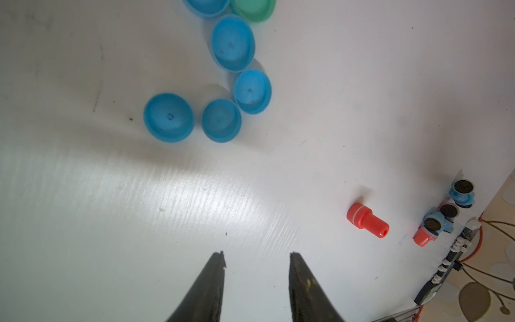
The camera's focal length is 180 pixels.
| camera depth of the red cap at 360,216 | 213 mm |
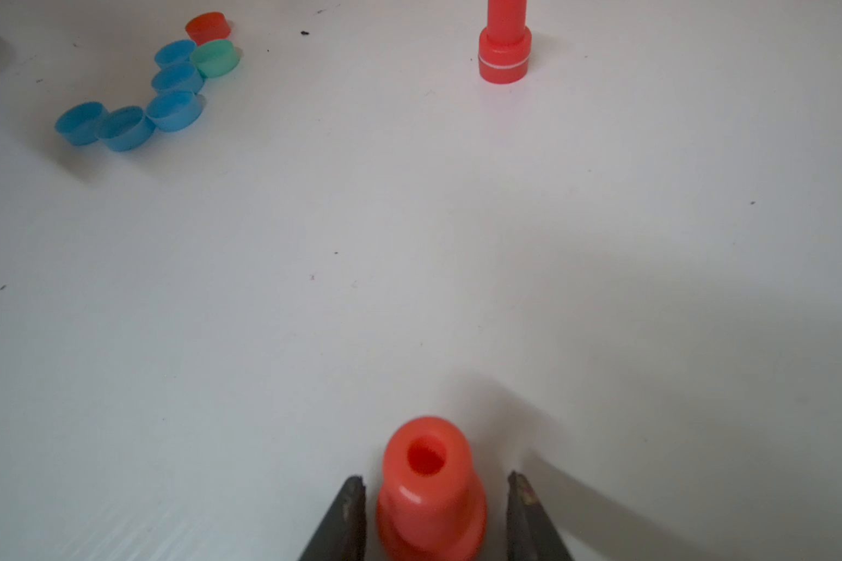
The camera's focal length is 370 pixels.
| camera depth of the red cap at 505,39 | 180 mm |
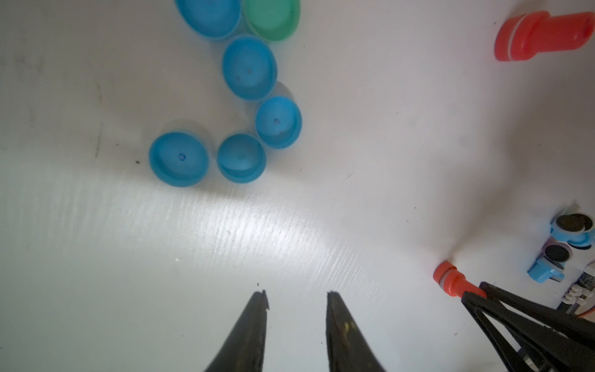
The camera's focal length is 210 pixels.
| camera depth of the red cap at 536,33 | 132 mm |
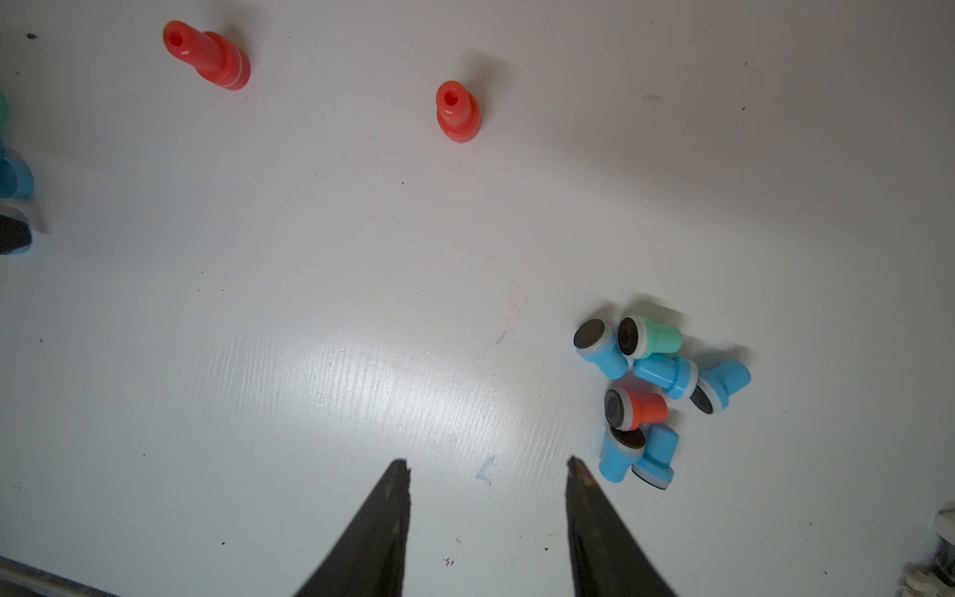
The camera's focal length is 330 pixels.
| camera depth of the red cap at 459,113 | 186 mm |
